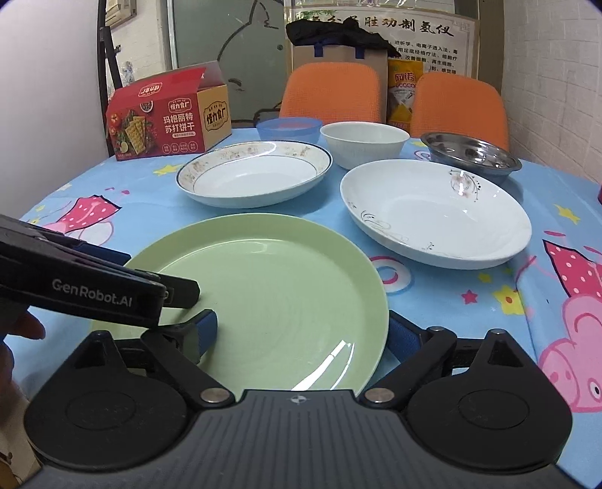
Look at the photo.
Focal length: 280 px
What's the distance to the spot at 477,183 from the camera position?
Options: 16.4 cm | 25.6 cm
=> 25.6 cm
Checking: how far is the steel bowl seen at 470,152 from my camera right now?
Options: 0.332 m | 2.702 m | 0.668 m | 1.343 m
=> 0.332 m
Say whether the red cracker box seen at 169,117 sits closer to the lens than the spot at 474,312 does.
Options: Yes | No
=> No
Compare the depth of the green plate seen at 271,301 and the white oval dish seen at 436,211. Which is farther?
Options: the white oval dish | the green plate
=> the white oval dish
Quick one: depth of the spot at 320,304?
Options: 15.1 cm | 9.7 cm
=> 15.1 cm
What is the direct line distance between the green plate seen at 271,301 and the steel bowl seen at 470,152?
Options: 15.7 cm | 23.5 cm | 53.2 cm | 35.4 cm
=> 35.4 cm
